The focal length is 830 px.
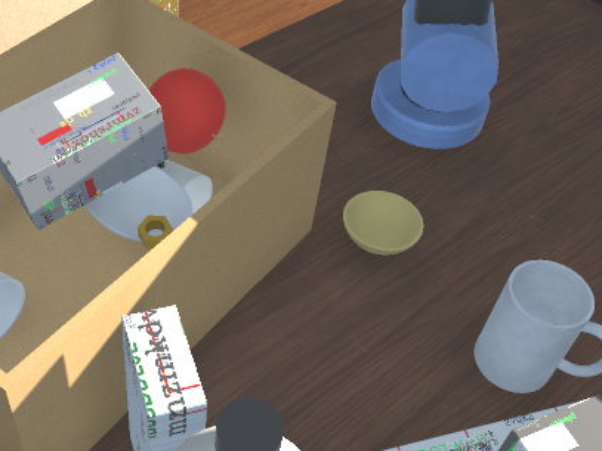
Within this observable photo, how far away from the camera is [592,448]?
497 mm

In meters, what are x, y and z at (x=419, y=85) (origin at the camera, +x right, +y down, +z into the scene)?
(0.128, -0.152, 0.917)

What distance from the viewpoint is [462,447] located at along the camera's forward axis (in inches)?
26.53

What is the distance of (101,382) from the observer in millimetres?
625

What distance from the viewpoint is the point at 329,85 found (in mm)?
1028

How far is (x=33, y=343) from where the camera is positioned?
729 mm

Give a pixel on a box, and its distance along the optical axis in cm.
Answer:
(160,391), 52.2 cm

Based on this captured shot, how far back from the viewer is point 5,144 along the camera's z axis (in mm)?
631

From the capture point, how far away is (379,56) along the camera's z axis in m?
1.078

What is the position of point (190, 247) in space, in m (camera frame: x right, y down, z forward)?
(-0.086, 0.017, 0.636)

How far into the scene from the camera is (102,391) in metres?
0.635
